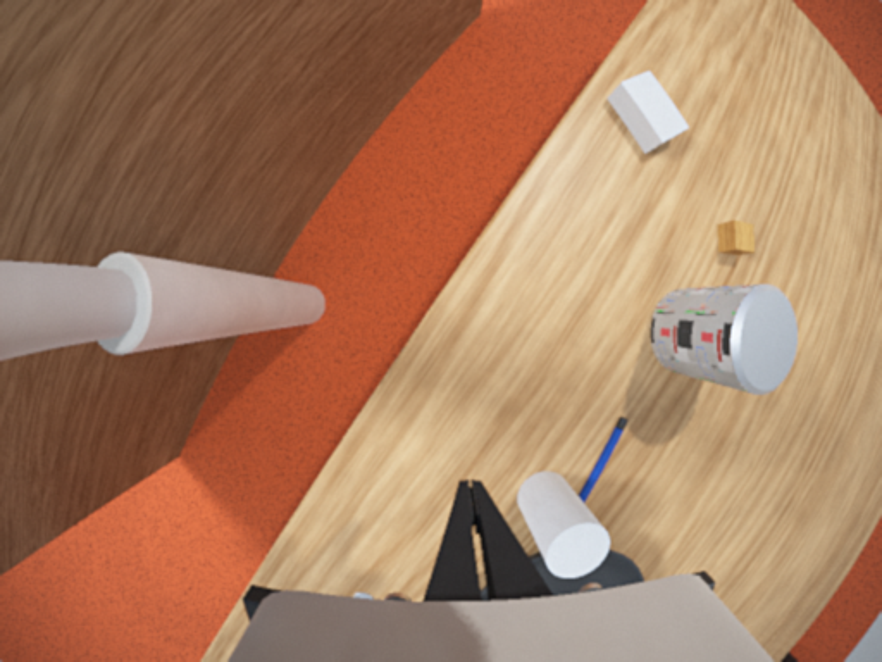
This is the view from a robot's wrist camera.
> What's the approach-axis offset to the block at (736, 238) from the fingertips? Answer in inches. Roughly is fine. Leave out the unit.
6
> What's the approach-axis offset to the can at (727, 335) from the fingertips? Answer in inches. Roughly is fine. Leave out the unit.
3
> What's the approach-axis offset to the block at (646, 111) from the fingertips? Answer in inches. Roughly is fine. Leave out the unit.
6
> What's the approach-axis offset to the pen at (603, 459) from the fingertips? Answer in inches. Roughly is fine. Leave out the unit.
7
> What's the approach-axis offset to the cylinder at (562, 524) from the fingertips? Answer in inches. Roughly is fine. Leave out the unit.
4
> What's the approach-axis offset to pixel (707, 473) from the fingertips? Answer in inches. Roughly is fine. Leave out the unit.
7
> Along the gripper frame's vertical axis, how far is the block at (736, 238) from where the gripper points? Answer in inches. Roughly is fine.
5 up
